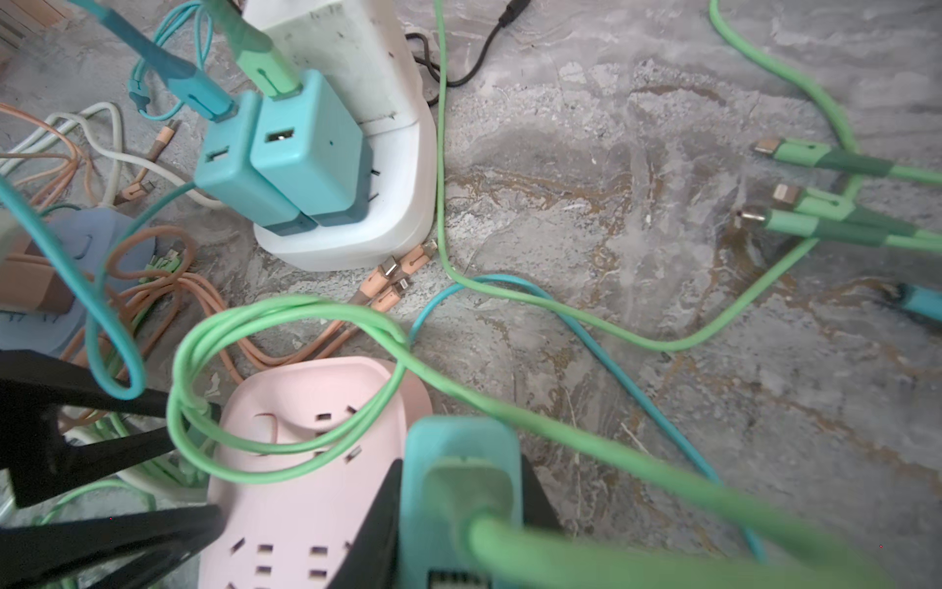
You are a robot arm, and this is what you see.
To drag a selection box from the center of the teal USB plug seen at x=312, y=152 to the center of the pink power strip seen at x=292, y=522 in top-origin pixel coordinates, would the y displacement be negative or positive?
Positive
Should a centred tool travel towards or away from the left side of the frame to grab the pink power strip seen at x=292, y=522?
Towards
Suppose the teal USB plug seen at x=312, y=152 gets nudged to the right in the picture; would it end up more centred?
Yes
